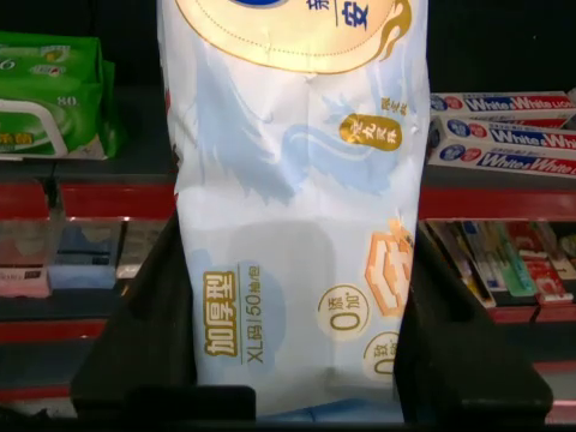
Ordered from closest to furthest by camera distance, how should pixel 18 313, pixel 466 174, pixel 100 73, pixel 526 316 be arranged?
pixel 100 73 < pixel 466 174 < pixel 18 313 < pixel 526 316

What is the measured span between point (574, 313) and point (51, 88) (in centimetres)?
105.1

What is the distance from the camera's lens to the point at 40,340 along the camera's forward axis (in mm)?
705

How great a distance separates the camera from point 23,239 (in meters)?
0.708

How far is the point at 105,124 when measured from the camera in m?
0.363

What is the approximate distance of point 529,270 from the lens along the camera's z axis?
914 mm

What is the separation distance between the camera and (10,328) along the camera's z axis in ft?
2.224

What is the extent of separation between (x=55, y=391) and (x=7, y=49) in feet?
3.223

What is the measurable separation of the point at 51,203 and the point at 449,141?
1.368ft

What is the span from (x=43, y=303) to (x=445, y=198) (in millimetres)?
698

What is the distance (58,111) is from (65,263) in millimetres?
481

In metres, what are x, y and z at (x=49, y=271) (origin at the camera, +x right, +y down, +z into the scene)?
(-0.445, 0.105, 0.692)

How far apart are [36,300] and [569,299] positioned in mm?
1083

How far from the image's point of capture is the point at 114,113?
371 mm

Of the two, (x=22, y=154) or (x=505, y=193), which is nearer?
(x=22, y=154)

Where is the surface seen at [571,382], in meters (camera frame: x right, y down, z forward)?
(0.871, 0.516, 1.309)

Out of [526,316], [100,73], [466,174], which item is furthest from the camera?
[526,316]

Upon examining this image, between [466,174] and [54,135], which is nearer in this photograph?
[54,135]

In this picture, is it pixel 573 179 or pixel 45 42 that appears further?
pixel 573 179

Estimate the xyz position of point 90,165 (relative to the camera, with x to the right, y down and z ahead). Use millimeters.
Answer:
(-201, -51, 380)

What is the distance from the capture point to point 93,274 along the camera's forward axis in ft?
2.329

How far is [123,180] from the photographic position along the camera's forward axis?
378 mm

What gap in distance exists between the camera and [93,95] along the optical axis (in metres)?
0.315
